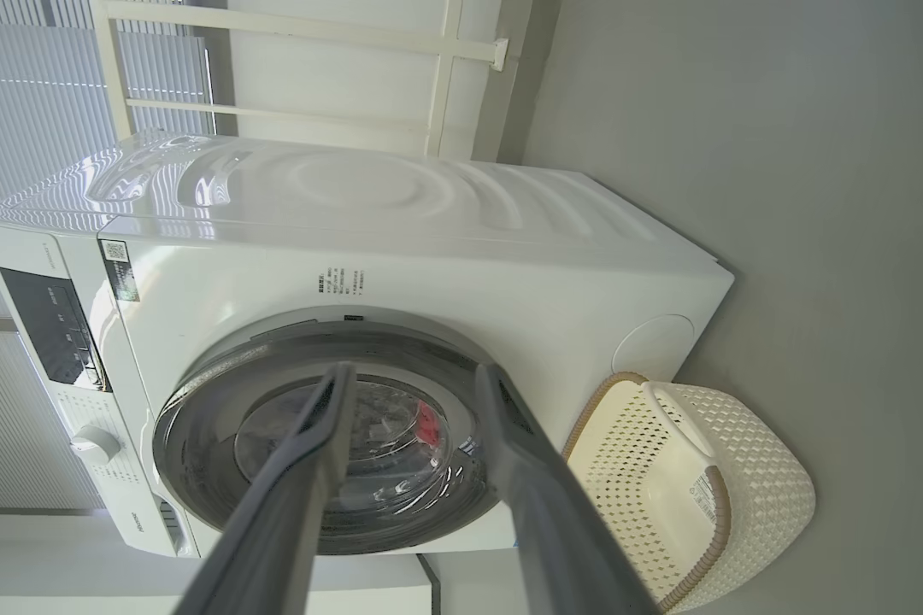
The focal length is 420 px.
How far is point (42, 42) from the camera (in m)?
1.105
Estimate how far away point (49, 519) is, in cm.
194.9
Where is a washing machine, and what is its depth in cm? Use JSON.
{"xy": [215, 263], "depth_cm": 40.4}
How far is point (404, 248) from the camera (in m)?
0.427
